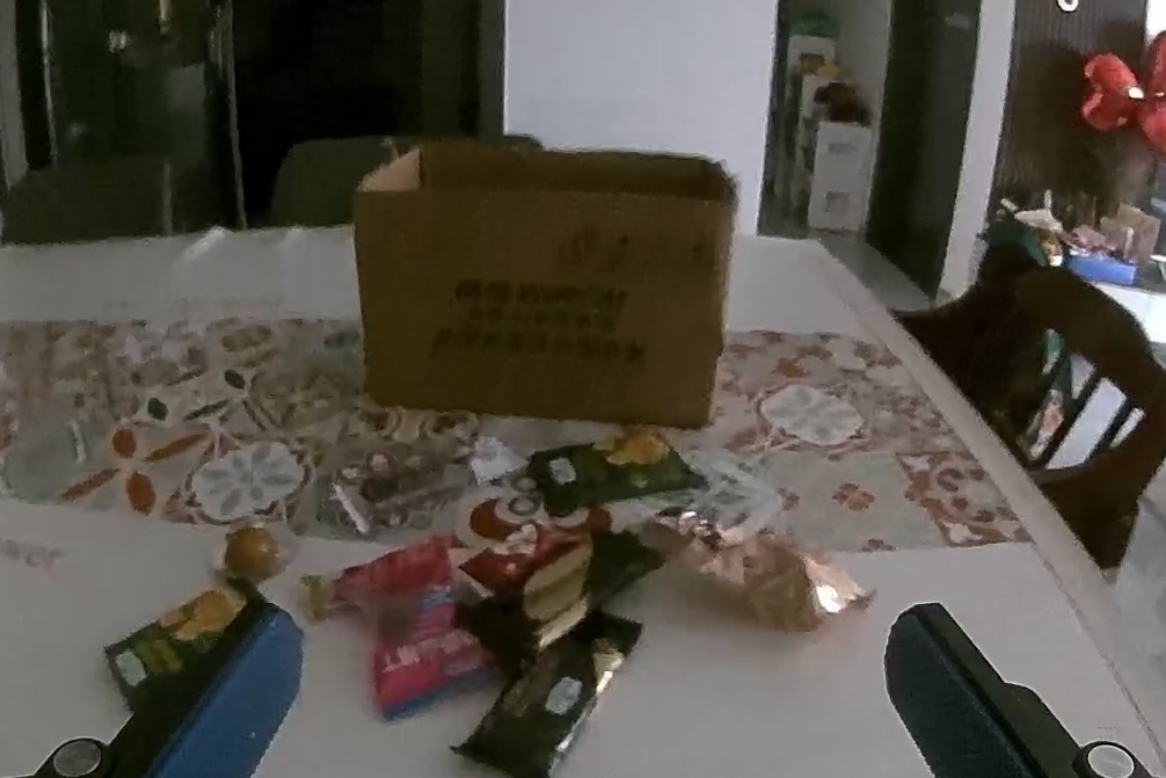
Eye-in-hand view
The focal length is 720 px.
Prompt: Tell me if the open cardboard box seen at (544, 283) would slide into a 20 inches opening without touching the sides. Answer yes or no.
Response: yes

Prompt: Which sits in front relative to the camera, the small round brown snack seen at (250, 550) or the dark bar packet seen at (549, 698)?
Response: dark bar packet

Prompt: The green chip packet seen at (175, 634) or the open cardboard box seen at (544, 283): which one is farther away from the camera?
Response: open cardboard box

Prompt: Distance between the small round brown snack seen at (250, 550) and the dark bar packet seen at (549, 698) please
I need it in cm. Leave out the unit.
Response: 16.9

